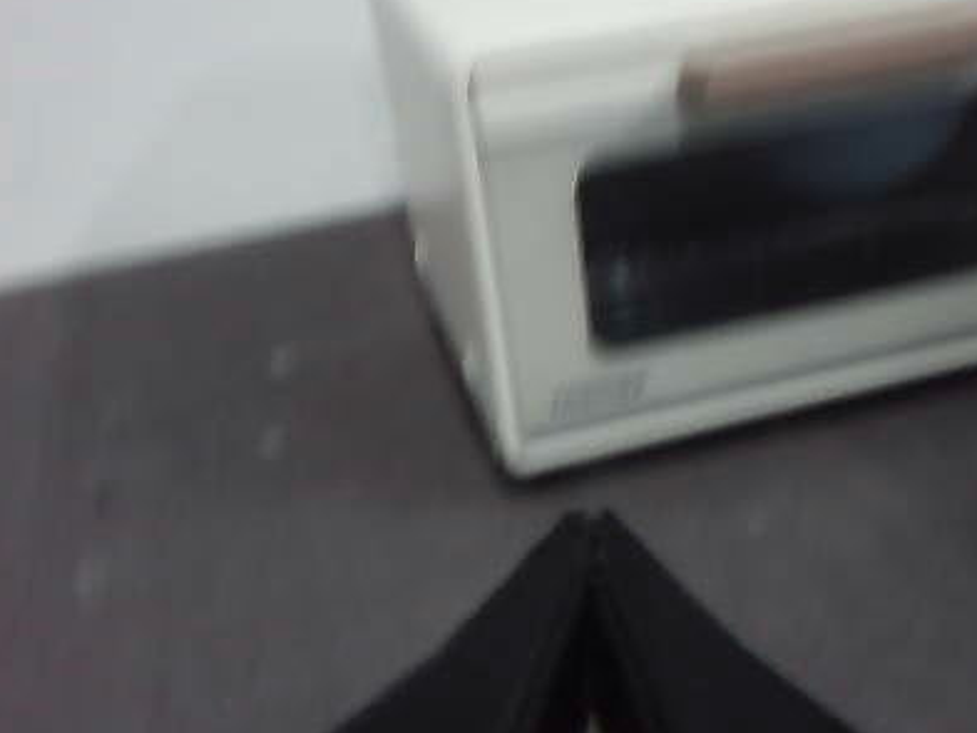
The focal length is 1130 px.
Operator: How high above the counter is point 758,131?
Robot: Its height is 163 mm.
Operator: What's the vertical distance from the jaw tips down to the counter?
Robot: The tips are 227 mm up.
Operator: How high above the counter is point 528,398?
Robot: Its height is 65 mm.
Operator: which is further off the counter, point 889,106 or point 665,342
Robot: Point 889,106 is higher.
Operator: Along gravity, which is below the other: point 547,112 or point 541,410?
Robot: Point 541,410 is lower.
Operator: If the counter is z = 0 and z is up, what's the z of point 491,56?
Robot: Its height is 207 mm.
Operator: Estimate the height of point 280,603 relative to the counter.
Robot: Its height is 0 mm.
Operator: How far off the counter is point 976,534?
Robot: Its height is 0 mm.
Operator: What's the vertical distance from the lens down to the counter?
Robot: The camera is at 313 mm.
